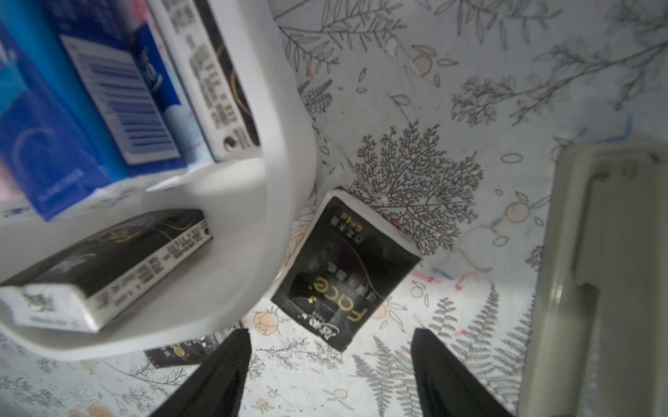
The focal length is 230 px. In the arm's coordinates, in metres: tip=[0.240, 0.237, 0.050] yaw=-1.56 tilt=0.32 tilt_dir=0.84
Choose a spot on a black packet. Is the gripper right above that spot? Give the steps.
Black packet: pixel (349, 265)
Spot straight below the gripper: (339, 318)
Gap right in the image ≈ 0.004 m
Gap up in the image ≈ 0.026 m
Image right, in the arm's axes = (cos(yaw), sin(yaw)) = (cos(-1.56), sin(-1.56)) = (0.011, -1.000)
Image up, in the arm's axes = (-sin(yaw), cos(yaw)) = (1.000, 0.011)
Move = gap right × image right + gap up × image up = 0.004 × (0.011, -1.000) + 0.026 × (1.000, 0.011) = (0.026, -0.004) m
Target = tip + move = (0.240, 0.237) + (0.026, -0.004) = (0.266, 0.233) m
Length of the move = √(0.026² + (-0.004)²) = 0.026 m
Lined up (within 0.02 m)? 0.026 ≥ 0.02, so no
